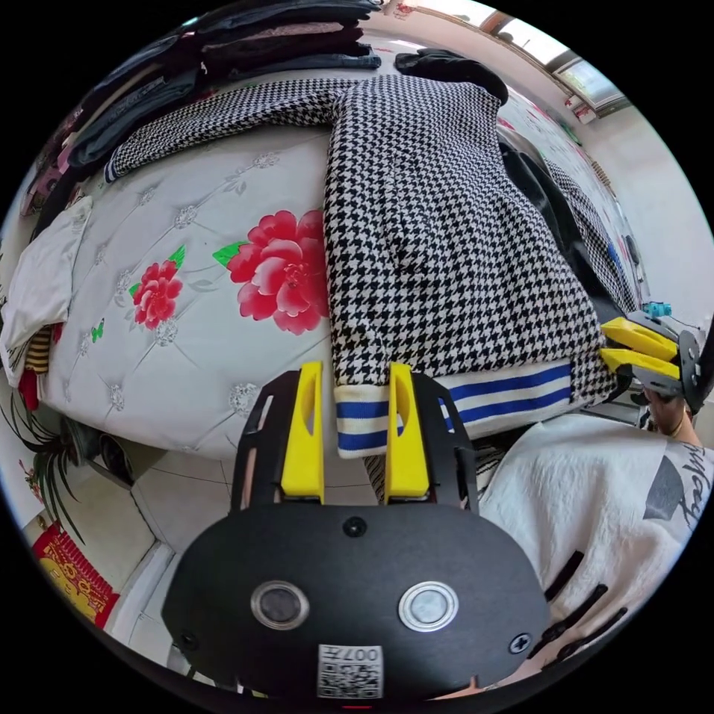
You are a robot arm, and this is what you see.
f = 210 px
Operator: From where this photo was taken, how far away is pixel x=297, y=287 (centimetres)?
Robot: 20.8 cm
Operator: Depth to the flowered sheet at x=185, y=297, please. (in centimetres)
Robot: 18.9 cm
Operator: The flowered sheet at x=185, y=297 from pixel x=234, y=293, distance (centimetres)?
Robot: 6.6 cm
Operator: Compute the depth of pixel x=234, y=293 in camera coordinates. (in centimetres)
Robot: 19.8 cm
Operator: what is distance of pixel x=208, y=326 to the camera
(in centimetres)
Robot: 19.3 cm
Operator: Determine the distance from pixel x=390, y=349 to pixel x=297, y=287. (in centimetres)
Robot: 11.5 cm
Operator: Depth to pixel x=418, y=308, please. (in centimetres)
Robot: 19.5 cm
